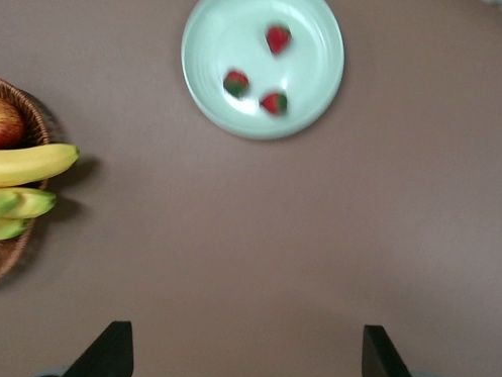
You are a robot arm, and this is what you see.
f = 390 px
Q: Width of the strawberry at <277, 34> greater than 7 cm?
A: No.
